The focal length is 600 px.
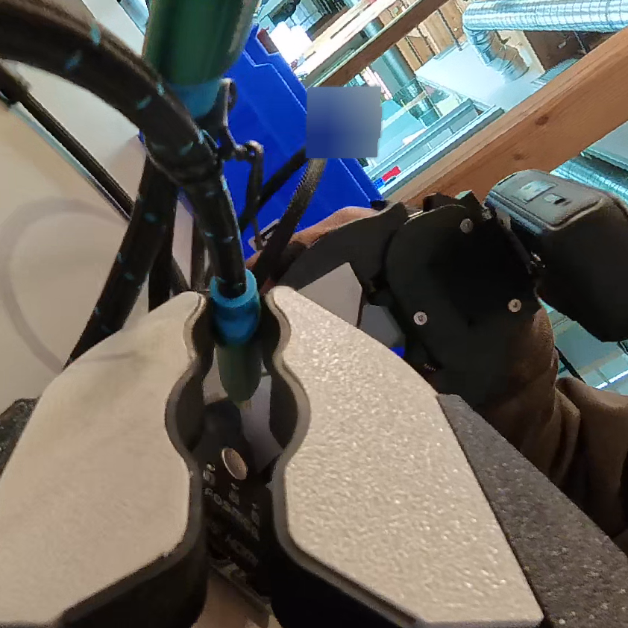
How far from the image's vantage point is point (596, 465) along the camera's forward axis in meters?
0.42

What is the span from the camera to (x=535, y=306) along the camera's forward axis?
0.897 ft

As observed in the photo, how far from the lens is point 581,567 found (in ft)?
0.24

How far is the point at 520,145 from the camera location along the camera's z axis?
181.8 centimetres

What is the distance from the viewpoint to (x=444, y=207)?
260mm

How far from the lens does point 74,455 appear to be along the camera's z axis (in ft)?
0.26

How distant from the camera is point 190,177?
0.08 metres

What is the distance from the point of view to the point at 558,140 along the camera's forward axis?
1819 millimetres

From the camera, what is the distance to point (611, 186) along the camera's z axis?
4336mm
